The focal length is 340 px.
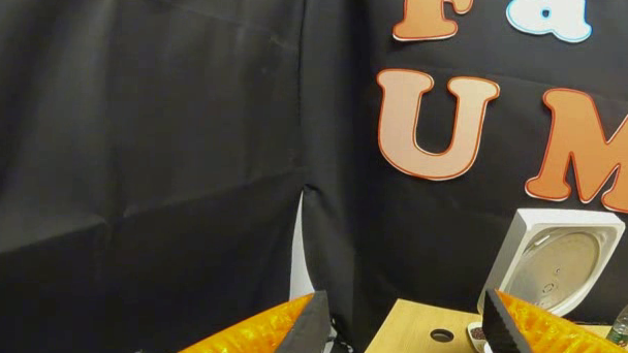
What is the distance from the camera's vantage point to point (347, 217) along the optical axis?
105.6cm

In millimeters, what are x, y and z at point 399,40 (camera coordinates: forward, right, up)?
(830, 221, 434)

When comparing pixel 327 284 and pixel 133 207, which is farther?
pixel 327 284

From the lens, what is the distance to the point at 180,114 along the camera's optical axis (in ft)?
1.929

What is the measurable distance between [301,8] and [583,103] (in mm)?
887

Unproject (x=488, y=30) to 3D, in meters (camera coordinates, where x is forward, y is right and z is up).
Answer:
(0.691, 0.431, 0.439)

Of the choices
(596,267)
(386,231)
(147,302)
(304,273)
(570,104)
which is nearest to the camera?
(596,267)

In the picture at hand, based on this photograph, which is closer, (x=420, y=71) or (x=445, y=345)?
(x=445, y=345)

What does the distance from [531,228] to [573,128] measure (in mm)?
475

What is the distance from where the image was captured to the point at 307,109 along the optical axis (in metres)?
0.991

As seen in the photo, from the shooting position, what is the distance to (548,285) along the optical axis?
1.344ft

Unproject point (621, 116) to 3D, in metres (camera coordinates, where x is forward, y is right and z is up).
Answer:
(0.534, 0.740, 0.168)

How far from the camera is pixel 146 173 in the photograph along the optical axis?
20.85 inches

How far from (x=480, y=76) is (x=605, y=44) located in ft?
1.233

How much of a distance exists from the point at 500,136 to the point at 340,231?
1.984ft

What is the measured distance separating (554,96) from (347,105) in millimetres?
587

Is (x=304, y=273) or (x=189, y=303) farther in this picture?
(x=304, y=273)

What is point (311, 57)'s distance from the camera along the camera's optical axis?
0.958 meters

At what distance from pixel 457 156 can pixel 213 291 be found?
718mm

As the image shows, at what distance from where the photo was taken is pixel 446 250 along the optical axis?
33.70 inches

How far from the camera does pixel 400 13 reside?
81.3cm

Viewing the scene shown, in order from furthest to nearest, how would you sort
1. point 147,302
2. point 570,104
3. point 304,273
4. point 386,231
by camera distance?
point 304,273
point 386,231
point 570,104
point 147,302

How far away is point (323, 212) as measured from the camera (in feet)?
3.469
